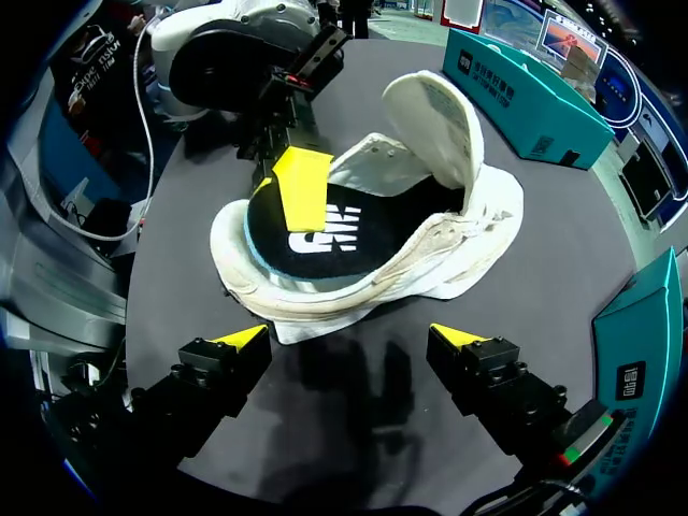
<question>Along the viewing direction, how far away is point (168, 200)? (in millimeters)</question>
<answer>That's 263 mm.</answer>
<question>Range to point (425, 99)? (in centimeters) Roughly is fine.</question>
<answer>The depth is 9 cm.</answer>
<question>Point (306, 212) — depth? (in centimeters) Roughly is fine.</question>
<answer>11 cm, roughly.</answer>
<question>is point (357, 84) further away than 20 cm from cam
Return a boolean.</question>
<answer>true</answer>
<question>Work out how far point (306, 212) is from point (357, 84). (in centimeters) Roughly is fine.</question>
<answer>42 cm</answer>
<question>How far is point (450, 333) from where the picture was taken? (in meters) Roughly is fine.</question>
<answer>The depth is 0.09 m.</answer>
